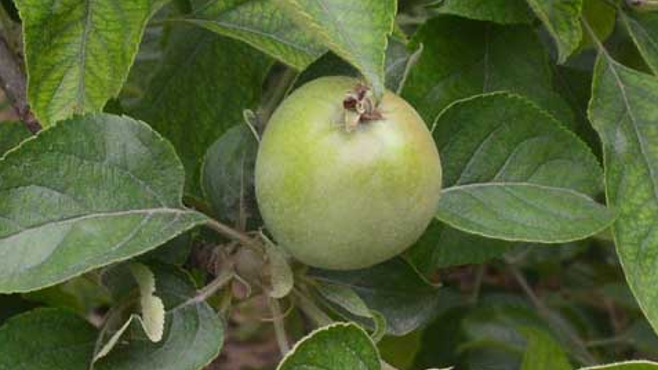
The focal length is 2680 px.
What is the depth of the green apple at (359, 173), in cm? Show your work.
Opposite edges: (344, 75), (344, 271)
Actual span ~ 4.6 cm
Span in pixels = 271 - 75 = 196 px
Distance from the camera = focal length * actual span / span in pixels = 2680 * 4.6 / 196 = 62.9 cm
